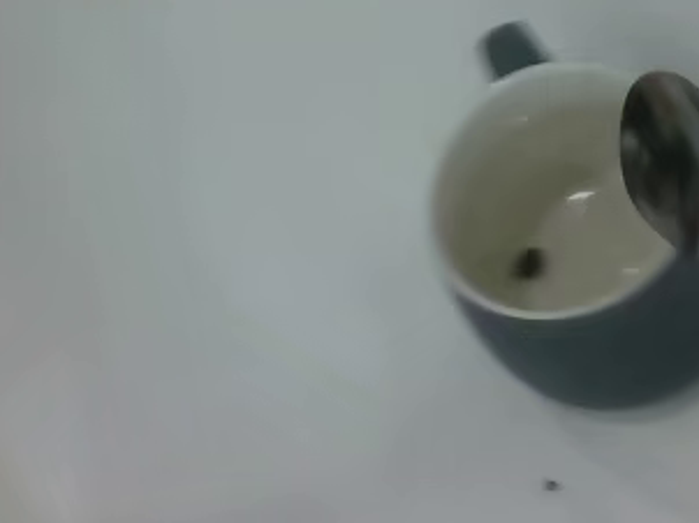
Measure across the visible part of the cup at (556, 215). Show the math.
Physical span ≈ 11.0 cm
Edge pixels: (488, 91), (658, 399)
Apparent span = √((658 − 488)² + (399 − 91)²) = 352 px
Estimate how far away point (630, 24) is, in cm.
50.5
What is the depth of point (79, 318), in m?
0.56
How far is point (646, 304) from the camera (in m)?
0.38
